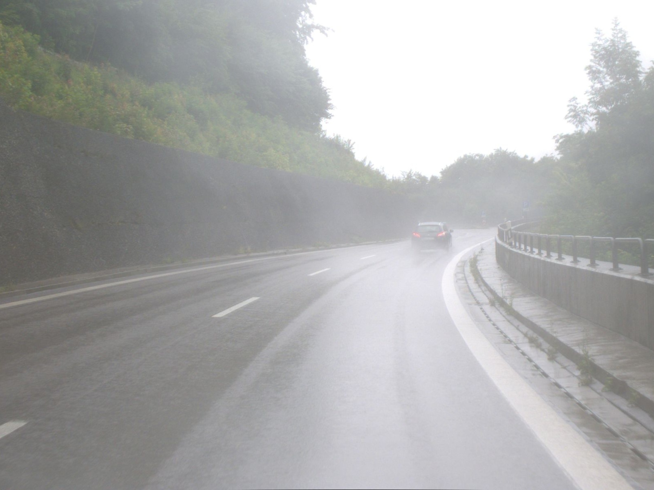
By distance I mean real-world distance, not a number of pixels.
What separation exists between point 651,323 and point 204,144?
49.5 metres

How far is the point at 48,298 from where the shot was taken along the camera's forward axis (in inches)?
1058

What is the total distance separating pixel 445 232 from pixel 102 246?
2908 centimetres

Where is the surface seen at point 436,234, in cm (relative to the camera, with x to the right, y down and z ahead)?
(510, -49, 6526)

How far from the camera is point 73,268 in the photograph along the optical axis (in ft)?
114

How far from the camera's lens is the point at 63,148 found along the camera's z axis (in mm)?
38331

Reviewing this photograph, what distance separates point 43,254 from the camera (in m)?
32.6

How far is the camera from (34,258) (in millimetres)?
31825

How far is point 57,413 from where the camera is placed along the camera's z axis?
36.2 ft

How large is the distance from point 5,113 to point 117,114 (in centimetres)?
1412

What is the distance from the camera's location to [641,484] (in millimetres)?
8363

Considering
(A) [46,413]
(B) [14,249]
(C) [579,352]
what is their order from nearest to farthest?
(A) [46,413]
(C) [579,352]
(B) [14,249]

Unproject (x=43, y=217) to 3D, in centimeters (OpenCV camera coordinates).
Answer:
(-685, -67, 3404)

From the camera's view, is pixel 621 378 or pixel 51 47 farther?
pixel 51 47

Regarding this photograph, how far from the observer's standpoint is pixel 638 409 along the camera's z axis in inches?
444

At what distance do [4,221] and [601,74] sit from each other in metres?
28.6

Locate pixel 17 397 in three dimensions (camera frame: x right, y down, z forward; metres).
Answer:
(-2.66, 1.30, 12.08)

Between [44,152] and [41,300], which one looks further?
[44,152]

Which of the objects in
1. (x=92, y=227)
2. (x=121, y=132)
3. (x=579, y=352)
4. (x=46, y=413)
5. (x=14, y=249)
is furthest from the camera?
(x=121, y=132)

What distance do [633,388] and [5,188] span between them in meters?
21.9

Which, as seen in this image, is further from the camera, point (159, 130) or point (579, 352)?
point (159, 130)

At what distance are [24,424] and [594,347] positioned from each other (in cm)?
600

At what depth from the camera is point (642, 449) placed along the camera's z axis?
946cm
